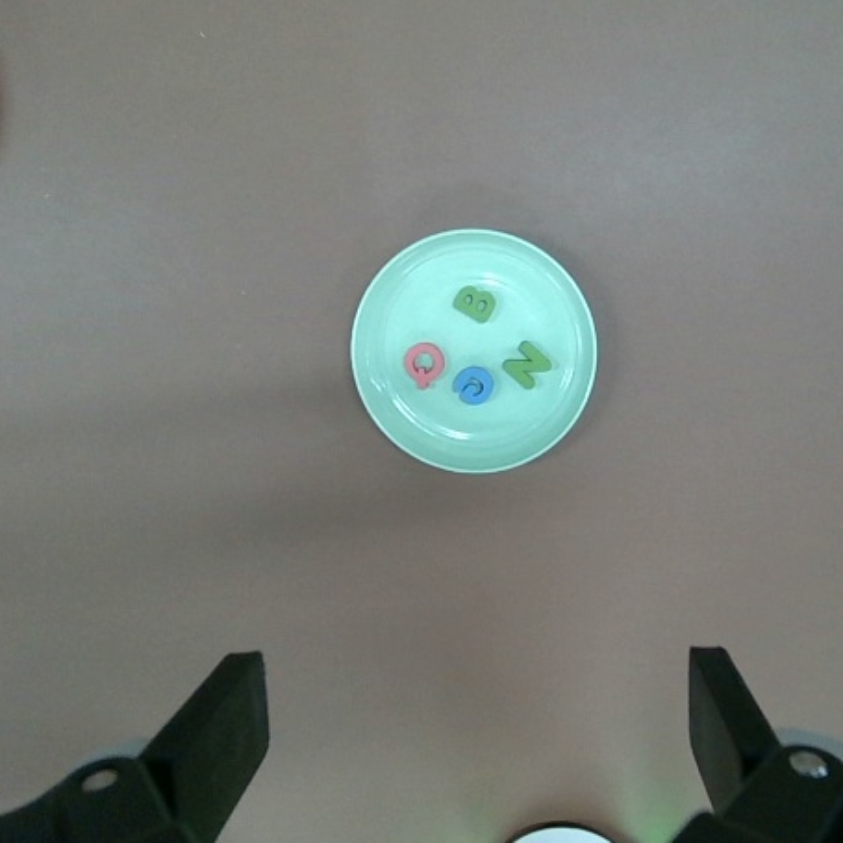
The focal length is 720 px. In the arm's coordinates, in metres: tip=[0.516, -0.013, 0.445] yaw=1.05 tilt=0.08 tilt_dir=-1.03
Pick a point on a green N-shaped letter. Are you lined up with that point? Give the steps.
Green N-shaped letter: at (534, 362)
Spot straight below the gripper: (527, 373)
Error right in the picture: about 0.005 m
Error up in the picture: about 0.010 m
Picture right, in the arm's axes = (cos(yaw), sin(yaw)) = (cos(1.05), sin(1.05)) = (0.498, 0.867)
Picture up, in the arm's axes = (-sin(yaw), cos(yaw)) = (-0.867, 0.498)
Move = error right * picture right + error up * picture up = 0.005 * (0.498, 0.867) + 0.010 * (-0.867, 0.498) = (-0.006, 0.009) m
New position = tip + move = (0.516, -0.013) + (-0.006, 0.009) = (0.510, -0.004) m
Length of the move = sqrt((-0.006)^2 + 0.009^2) = 0.011 m
Lined up (within 0.02 m)? 0.011 < 0.02, so yes
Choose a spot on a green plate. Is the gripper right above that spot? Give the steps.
Green plate: at (473, 332)
Spot straight below the gripper: (527, 373)
Error right in the picture: about -0.045 m
Error up in the picture: about 0.034 m
Picture right, in the arm's axes = (cos(yaw), sin(yaw)) = (cos(1.05), sin(1.05)) = (0.498, 0.867)
Picture up, in the arm's axes = (-sin(yaw), cos(yaw)) = (-0.867, 0.498)
Move = error right * picture right + error up * picture up = -0.045 * (0.498, 0.867) + 0.034 * (-0.867, 0.498) = (-0.052, -0.022) m
New position = tip + move = (0.516, -0.013) + (-0.052, -0.022) = (0.464, -0.035) m
Length of the move = sqrt((-0.052)^2 + (-0.022)^2) = 0.056 m
Lined up (within 0.02 m)? 0.056 >= 0.02, so no
